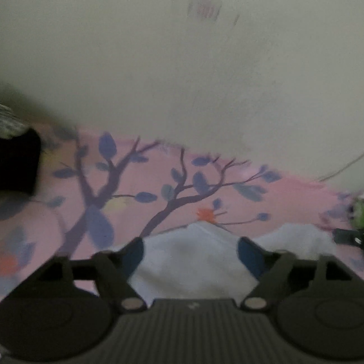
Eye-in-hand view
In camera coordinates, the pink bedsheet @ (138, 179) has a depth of 26.5cm.
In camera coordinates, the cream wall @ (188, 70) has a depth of 24.3cm.
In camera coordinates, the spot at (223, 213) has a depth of 26.9cm.
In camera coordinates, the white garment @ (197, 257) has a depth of 20.9cm.
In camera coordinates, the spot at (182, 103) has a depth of 27.8cm.
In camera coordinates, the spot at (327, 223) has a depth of 32.7cm.
